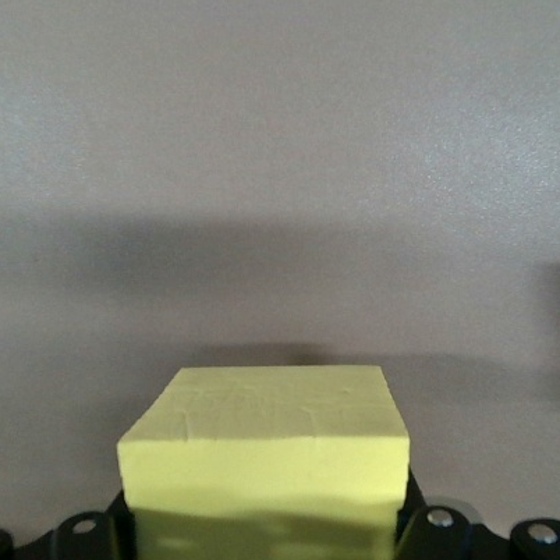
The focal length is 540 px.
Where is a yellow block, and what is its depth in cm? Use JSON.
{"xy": [263, 475], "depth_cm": 11.7}
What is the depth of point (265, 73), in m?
0.21
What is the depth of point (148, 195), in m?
0.22
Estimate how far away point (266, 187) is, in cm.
21.3
